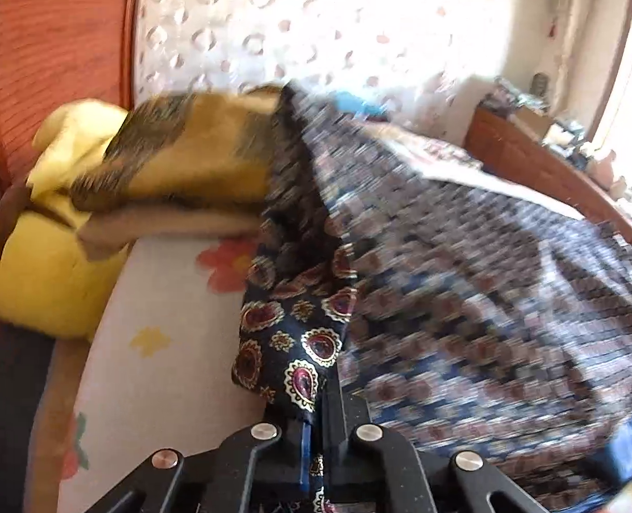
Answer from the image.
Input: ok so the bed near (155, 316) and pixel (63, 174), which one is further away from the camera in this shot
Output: Pixel (63, 174).
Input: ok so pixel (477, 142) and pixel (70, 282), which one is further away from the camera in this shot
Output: Pixel (477, 142).
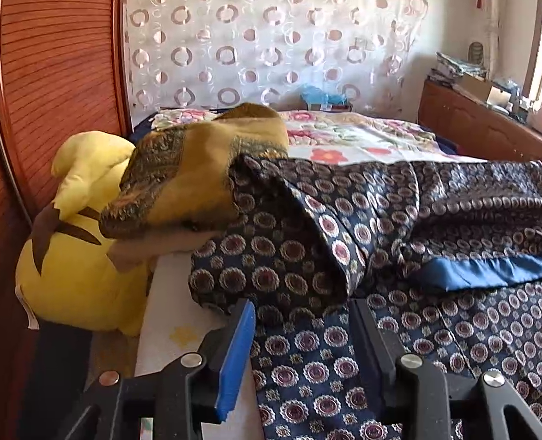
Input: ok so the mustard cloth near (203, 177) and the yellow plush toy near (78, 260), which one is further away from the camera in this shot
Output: The yellow plush toy.
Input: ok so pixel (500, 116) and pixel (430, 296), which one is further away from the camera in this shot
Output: Pixel (500, 116).
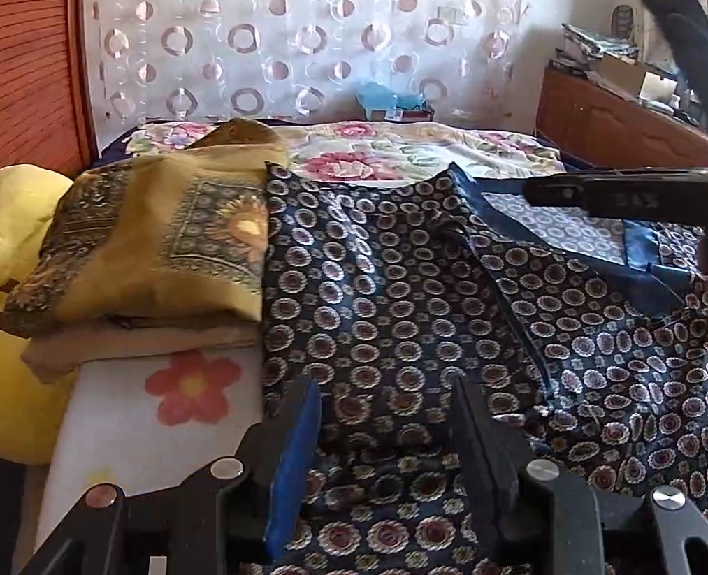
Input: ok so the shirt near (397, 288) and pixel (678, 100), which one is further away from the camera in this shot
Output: Pixel (678, 100).
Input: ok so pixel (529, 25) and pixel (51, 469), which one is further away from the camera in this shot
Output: Pixel (529, 25).
